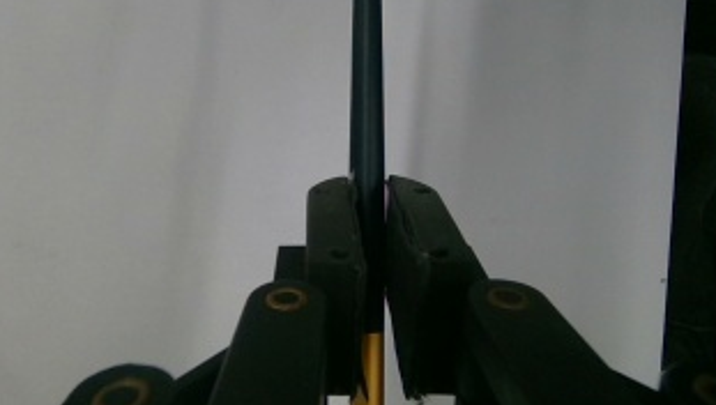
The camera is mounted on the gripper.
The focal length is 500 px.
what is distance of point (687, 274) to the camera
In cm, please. 30.9 cm
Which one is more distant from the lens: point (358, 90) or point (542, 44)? point (542, 44)
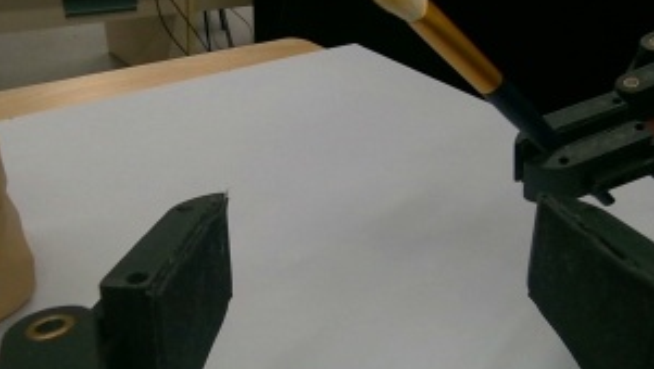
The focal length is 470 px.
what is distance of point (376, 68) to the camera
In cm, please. 54.6 cm
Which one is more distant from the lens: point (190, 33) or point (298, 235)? point (190, 33)
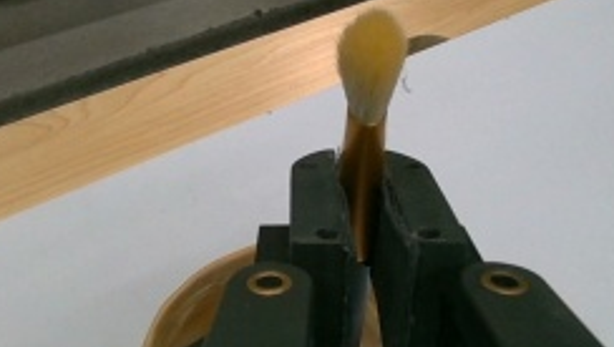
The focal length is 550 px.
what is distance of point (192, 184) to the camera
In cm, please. 28.9 cm
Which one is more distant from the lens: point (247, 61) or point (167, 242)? point (247, 61)
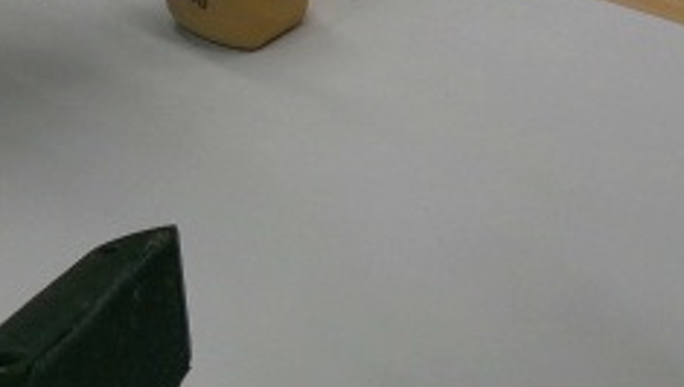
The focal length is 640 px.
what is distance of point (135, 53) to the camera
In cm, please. 37.0 cm
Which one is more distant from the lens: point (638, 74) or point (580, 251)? point (638, 74)
